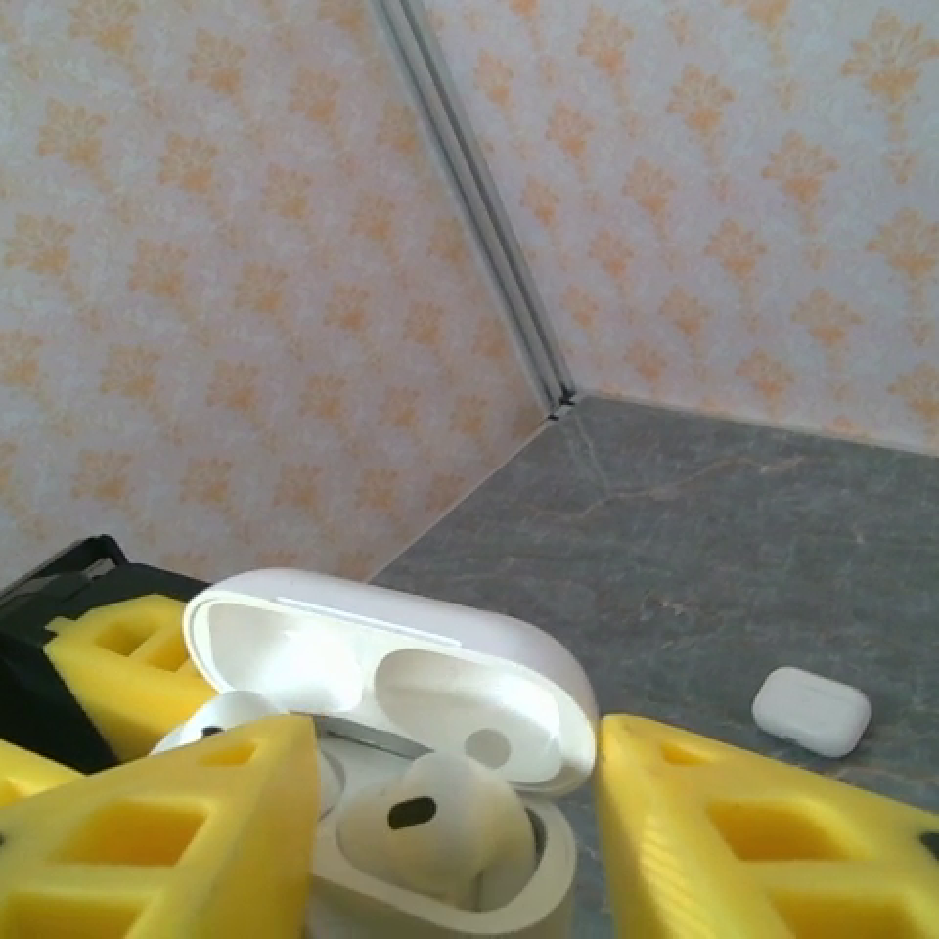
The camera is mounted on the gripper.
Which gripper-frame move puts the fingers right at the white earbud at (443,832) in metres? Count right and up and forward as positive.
[-0.002, -0.001, -0.011]
